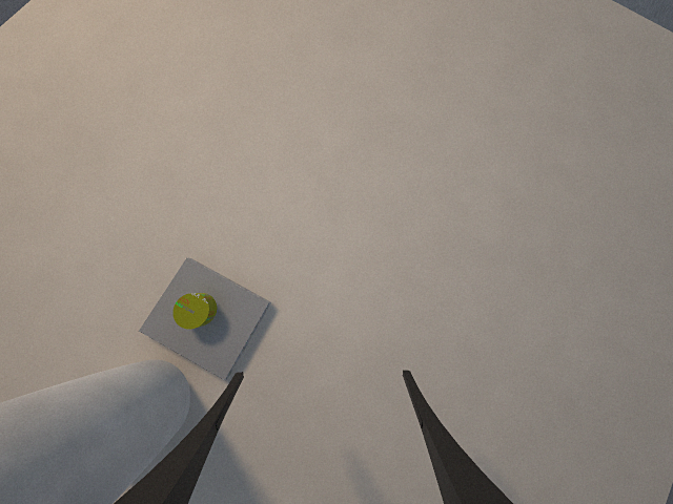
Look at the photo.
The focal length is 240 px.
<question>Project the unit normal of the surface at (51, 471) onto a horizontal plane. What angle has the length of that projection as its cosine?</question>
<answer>0°</answer>
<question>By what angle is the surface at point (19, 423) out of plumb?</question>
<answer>0°</answer>
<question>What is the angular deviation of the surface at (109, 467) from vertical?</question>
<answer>1°</answer>
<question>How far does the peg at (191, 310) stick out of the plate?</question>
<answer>15 mm</answer>
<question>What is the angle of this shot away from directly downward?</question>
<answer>10°</answer>
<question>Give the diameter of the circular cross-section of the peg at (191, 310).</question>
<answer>31 mm</answer>
